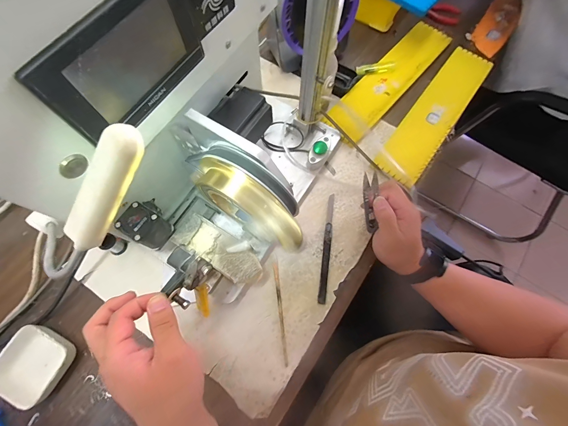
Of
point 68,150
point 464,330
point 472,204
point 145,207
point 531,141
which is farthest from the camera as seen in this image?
point 472,204

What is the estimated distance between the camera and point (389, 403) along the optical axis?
32.1 centimetres

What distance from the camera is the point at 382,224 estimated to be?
1.208 ft

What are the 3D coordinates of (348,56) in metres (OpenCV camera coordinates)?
(0.136, -0.330, 0.569)

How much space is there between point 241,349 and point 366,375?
0.190 meters

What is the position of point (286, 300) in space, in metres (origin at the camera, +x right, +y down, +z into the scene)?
(0.003, 0.134, 0.413)

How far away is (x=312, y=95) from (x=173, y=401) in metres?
0.393

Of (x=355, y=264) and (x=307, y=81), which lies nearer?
(x=307, y=81)

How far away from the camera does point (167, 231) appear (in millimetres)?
378

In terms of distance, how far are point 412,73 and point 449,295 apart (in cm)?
43.5

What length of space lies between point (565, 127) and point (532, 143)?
0.072m

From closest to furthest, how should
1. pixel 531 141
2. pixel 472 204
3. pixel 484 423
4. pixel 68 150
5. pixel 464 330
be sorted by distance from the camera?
pixel 68 150 < pixel 484 423 < pixel 464 330 < pixel 531 141 < pixel 472 204

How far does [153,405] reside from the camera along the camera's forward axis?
0.227 metres

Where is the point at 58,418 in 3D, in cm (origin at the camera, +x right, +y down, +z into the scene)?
(-30.4, 27.9, 36.4)

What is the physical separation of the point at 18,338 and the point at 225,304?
0.913 feet

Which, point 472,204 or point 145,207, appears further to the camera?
point 472,204

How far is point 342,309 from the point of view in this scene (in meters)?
0.412

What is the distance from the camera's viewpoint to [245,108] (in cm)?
38.0

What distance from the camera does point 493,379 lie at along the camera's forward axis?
0.853 feet

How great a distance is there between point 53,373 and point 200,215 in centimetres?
28.7

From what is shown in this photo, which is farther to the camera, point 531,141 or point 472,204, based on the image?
point 472,204

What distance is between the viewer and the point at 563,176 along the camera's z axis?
0.788 m

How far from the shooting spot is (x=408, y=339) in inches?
17.40
